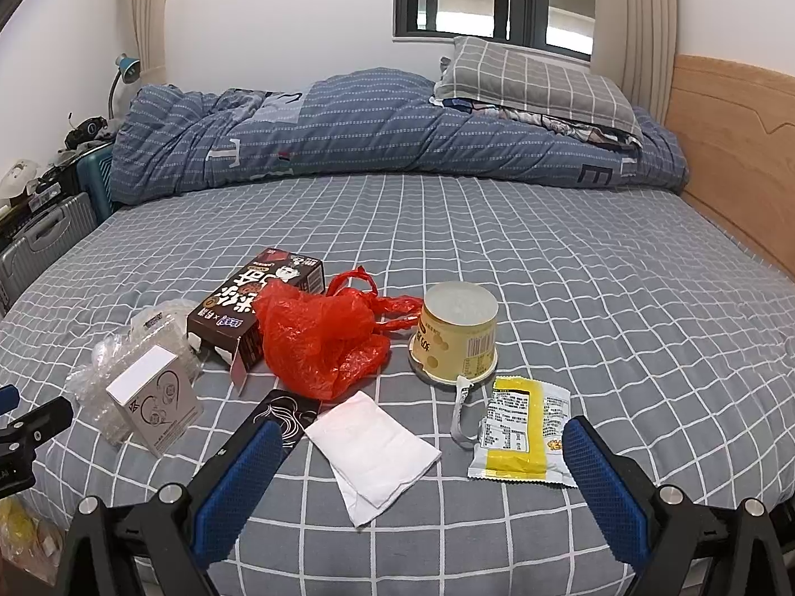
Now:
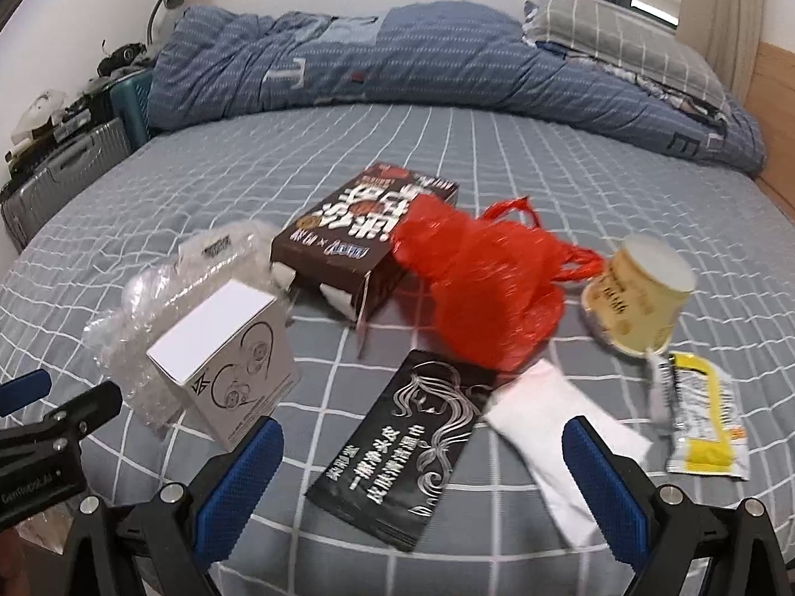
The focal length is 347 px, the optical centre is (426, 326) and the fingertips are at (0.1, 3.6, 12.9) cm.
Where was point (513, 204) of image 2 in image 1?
[350, 274]
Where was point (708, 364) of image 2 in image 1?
[539, 384]
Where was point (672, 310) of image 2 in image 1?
[468, 343]
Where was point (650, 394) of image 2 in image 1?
[453, 414]
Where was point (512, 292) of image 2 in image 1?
[295, 346]
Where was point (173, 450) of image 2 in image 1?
[123, 459]
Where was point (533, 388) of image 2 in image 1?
[343, 413]
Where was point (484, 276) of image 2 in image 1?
[278, 338]
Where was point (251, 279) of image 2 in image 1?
[173, 344]
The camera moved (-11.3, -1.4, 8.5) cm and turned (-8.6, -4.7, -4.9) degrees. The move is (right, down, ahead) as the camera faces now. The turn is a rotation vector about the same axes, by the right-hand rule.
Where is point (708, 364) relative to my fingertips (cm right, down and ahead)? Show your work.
In image 1: (539, 384)
Lens distortion: too large to triangulate
Depth by eye ~ 21.8 cm
Right of the camera ~ 23.7 cm
Down from the camera ~ 3.2 cm
Offset = (right, down, depth) - fingertips = (23.7, 3.2, 21.8) - (0.1, 3.6, 12.9) = (23.6, -0.4, 8.9) cm
Would closing now pinch that exact spot? no
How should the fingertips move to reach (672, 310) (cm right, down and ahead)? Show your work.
In image 1: (468, 343)
Lens distortion: too large to triangulate
Depth by eye ~ 19.7 cm
Right of the camera ~ 17.2 cm
Down from the camera ~ -1.1 cm
Offset = (right, down, depth) - fingertips = (17.2, -1.1, 19.7) - (0.1, 3.6, 12.9) = (17.1, -4.7, 6.8) cm
Would closing now pinch that exact spot? no
